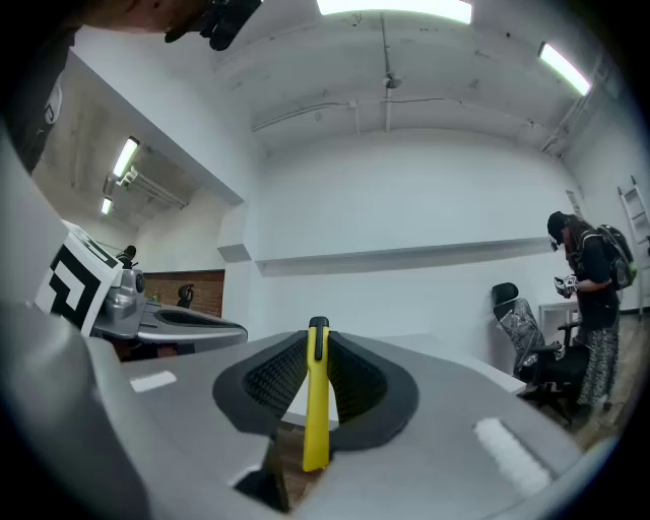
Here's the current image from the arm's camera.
> what is distance of the spot at pixel (x=207, y=194) to the camera
I need it in m. Leave out the unit.
2.045
> what depth is the spot at pixel (x=246, y=246) at
I need it in m. Leave out the unit.
1.338
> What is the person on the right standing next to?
The person is standing next to a black office chair.
> I need to know which is nearer the camera, the yellow utility knife at pixel (x=317, y=397) or the spot at pixel (x=199, y=238).
yellow utility knife at pixel (x=317, y=397)
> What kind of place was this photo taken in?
It was taken in an indoor room with white walls and bright ceiling lights.
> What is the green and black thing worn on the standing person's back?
Backpack
> the spot at pixel (x=408, y=219) further from lens than the spot at pixel (x=301, y=364)
(Y/N)
Y.
